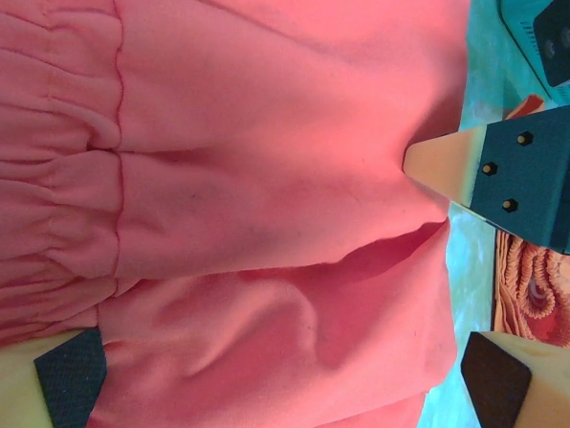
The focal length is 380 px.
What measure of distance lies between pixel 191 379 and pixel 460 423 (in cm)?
32.1

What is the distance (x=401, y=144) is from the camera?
179mm

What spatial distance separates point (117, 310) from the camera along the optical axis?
0.101 metres

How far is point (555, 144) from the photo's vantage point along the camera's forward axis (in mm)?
151

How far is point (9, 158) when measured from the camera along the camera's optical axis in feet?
0.272

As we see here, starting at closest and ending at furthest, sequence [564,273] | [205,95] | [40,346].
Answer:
1. [40,346]
2. [205,95]
3. [564,273]

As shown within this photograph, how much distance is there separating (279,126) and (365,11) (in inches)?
2.73

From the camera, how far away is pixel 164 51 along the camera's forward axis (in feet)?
0.331

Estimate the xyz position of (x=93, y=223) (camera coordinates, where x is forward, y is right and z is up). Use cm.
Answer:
(9.6, -5.0, -0.2)

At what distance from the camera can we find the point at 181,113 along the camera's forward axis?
10.8 centimetres

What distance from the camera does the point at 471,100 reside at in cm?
32.2

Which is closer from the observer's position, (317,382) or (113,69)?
(113,69)

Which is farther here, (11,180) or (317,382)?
(317,382)

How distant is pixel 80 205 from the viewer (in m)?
0.092

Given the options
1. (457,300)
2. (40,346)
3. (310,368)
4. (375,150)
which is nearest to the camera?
(40,346)

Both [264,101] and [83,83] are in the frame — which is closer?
[83,83]

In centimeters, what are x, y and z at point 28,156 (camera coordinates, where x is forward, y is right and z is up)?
(8.5, -6.0, 1.3)

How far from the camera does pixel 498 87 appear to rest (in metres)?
0.375

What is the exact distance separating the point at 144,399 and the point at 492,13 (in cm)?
41.7

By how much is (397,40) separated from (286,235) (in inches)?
4.13

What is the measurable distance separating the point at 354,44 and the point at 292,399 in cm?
13.5

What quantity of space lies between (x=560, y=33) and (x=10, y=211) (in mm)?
252

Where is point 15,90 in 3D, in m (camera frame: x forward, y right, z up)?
(0.082, -0.060, 0.028)
